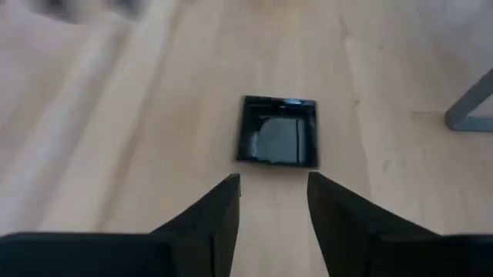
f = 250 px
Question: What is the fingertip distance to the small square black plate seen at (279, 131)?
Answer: Approximately 9.2 cm

